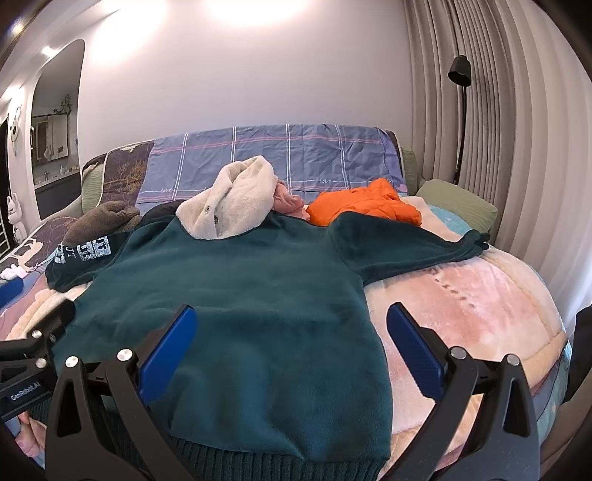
In camera coordinates, the pink blanket-covered bed at (481,296) has a depth of 11.3 inches.
Between the surface at (137,283) and the orange puffy jacket at (363,204), the object deeper in the scene is the orange puffy jacket at (363,204).
In this image, the depth of the surface at (302,74) is roughly 46.0 inches.
The estimated depth of the cream fluffy garment at (233,200) from the camera is 20.2 inches.
From where the picture was taken, the surface at (131,164) is about 43.7 inches away.
The z-distance from the camera to the surface at (144,274) is 14.7 inches.
The camera sees the surface at (374,316) at a depth of 11.5 inches.
From the viewpoint of this photo, the surface at (424,78) is 41.5 inches away.
